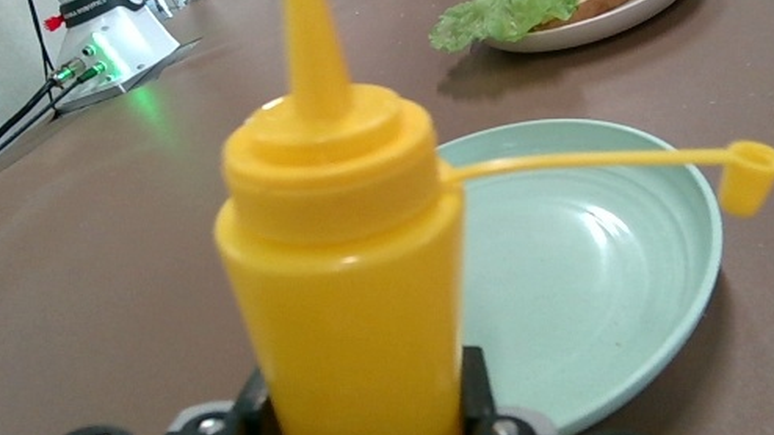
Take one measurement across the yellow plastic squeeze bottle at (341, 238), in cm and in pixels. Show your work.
Physical size ≈ 4.2 cm
Opposite edges: (216, 237), (461, 240)
Apparent size = √((461 − 216)² + (240 − 237)²) = 245 px
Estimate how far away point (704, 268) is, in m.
0.211
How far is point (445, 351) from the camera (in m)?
0.113
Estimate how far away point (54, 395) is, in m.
0.332
